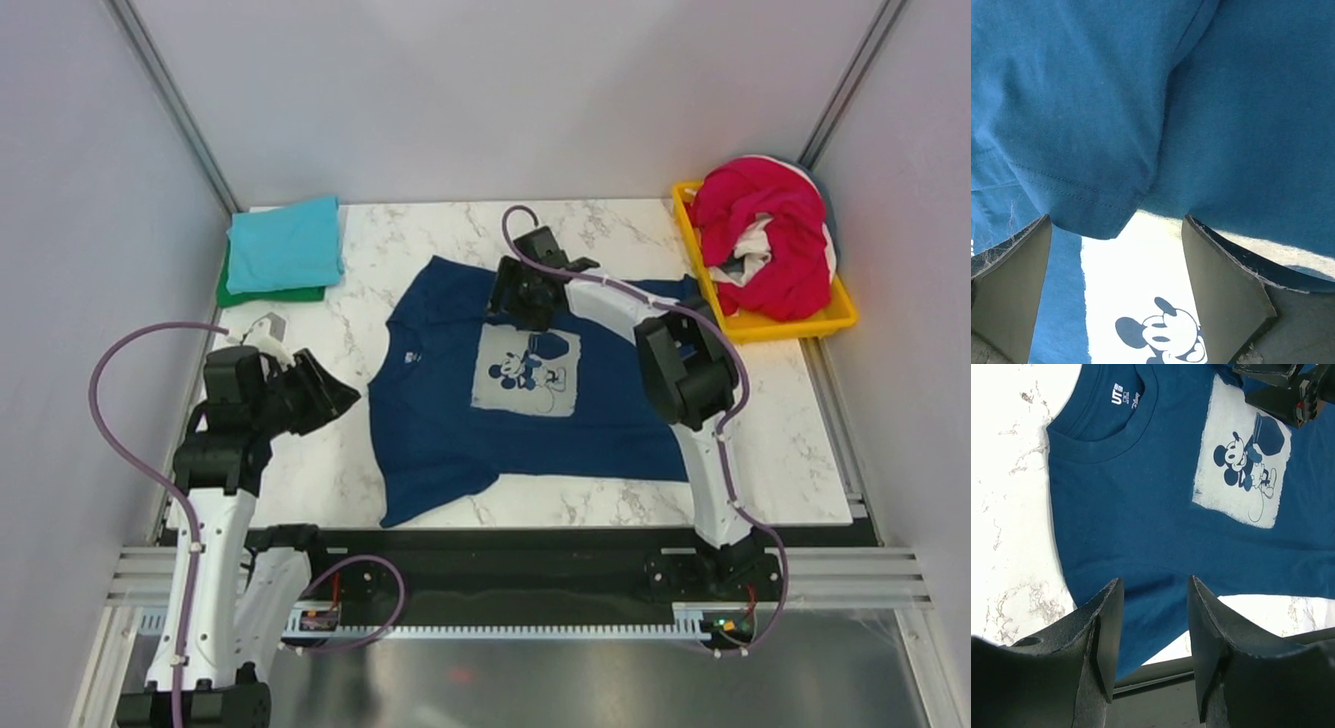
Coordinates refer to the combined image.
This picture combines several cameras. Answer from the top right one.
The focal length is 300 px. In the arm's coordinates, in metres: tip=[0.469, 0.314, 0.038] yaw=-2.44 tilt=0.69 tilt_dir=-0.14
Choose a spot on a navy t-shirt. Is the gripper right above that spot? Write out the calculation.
Navy t-shirt: pixel (1242, 114)
Where the gripper would land: (1119, 220)
Error right in the picture ~ 0.051 m
Error up in the picture ~ 0.055 m
Picture right, in the arm's axes = (cos(yaw), sin(yaw)) = (cos(-2.44), sin(-2.44)) = (-0.764, -0.645)
Picture up, in the arm's axes = (-sin(yaw), cos(yaw)) = (0.645, -0.764)
Move = error right * picture right + error up * picture up = 0.051 * (-0.764, -0.645) + 0.055 * (0.645, -0.764) = (-0.003, -0.075) m
Target = tip + move = (0.469, 0.314) + (-0.003, -0.075) = (0.466, 0.239) m
Distance to move = sqrt((-0.003)**2 + (-0.075)**2) = 0.075 m
Lined up (within 0.02 m)? 0.075 >= 0.02, so no
